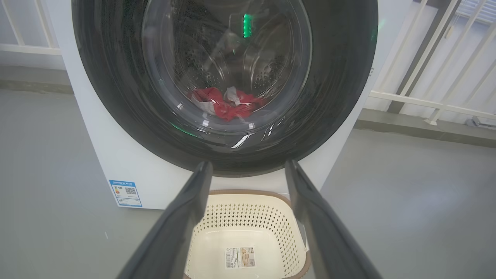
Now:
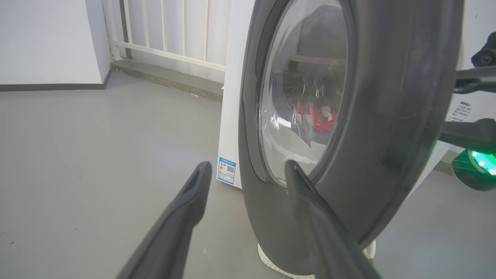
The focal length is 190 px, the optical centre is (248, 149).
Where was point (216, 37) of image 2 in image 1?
hidden
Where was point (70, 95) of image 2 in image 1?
out of view
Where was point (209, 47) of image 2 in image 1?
hidden
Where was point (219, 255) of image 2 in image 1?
out of view
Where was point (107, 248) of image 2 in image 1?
out of view
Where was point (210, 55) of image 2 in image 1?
hidden
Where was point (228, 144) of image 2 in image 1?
[113, 162]
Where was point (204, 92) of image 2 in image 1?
hidden
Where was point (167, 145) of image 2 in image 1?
[42, 176]
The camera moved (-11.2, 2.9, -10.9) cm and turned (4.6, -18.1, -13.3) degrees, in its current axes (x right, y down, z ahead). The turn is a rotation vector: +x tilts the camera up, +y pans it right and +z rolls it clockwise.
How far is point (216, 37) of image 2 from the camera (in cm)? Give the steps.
Same point in image 1: hidden, so can't triangulate
Depth by eye ≈ 136.9 cm
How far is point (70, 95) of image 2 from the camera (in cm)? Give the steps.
Same point in image 1: out of view, so can't triangulate
Depth by eye ≈ 127.9 cm
